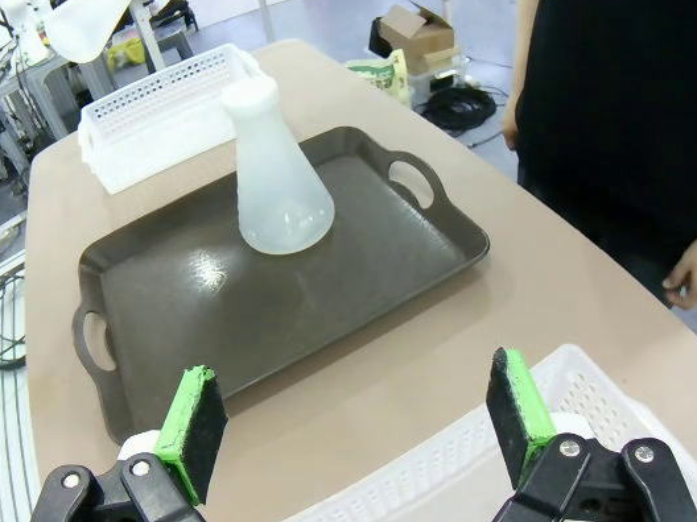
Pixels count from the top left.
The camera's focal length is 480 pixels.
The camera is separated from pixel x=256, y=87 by 39.2 cm.
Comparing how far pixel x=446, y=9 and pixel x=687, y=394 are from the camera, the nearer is pixel x=687, y=394.
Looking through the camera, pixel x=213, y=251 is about 51.9 cm away.
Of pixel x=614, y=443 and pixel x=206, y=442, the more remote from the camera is pixel x=614, y=443.
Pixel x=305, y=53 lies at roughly 85.9 cm from the camera.
